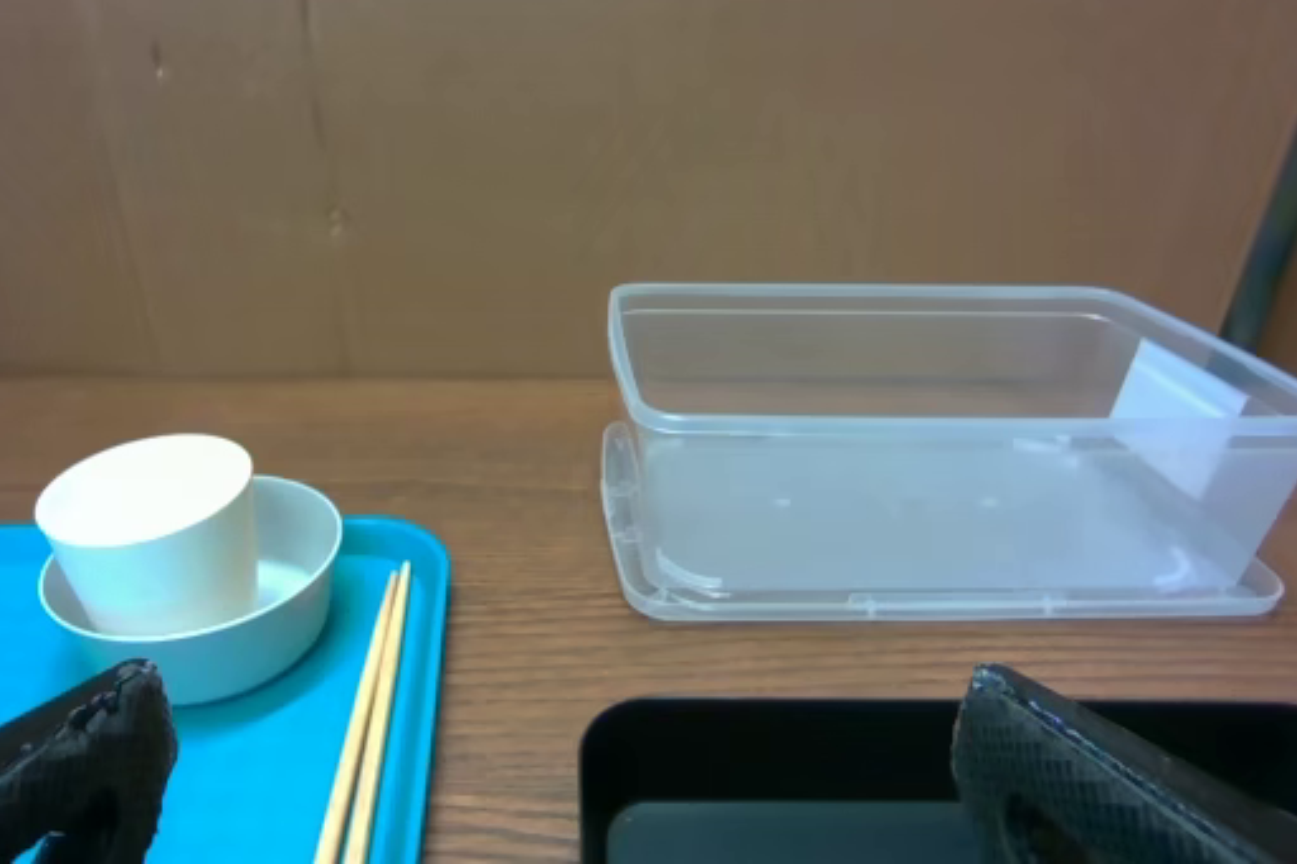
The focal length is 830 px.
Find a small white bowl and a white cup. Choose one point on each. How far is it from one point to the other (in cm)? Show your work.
Small white bowl: at (221, 660), depth ~ 32.2 cm
White cup: at (143, 513), depth ~ 31.3 cm
Gap in the image plane ~ 6.5 cm
Depth gap = 32.2 - 31.3 = 0.9 cm
Total distance = sqrt(gap in the image plane**2 + depth gap**2) = sqrt(6.5**2 + 0.9**2) = 6.6 cm
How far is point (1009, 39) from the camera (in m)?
0.536
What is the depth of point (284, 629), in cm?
34.0
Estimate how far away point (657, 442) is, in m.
0.351
